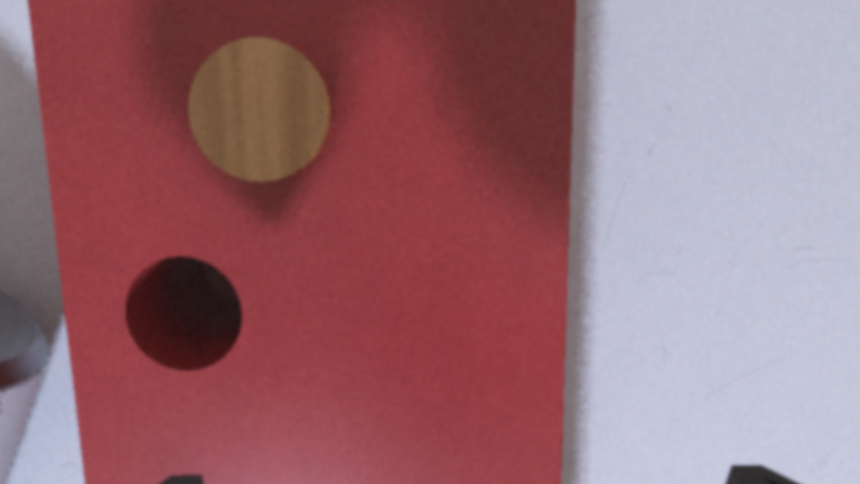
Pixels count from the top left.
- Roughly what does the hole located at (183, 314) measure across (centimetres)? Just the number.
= 2
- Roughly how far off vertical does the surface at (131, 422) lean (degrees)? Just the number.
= 90
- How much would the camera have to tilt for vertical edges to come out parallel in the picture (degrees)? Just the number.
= 82
